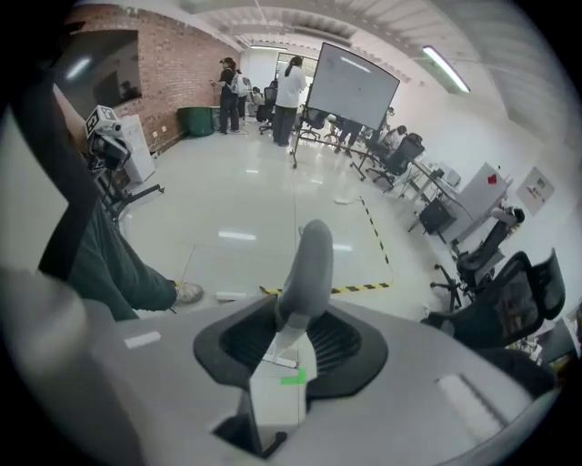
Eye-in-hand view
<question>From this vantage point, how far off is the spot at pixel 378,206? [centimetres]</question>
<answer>189.3cm.</answer>
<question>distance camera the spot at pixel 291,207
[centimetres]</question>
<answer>Around 147.3cm.</answer>
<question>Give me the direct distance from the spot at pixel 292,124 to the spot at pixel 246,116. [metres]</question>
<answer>~3.422m</answer>
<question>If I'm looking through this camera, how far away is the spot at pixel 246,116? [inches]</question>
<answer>Around 164.7in.</answer>
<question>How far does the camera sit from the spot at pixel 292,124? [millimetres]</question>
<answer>Around 2257mm.</answer>
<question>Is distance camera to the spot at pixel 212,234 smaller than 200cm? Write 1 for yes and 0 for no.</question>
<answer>1</answer>
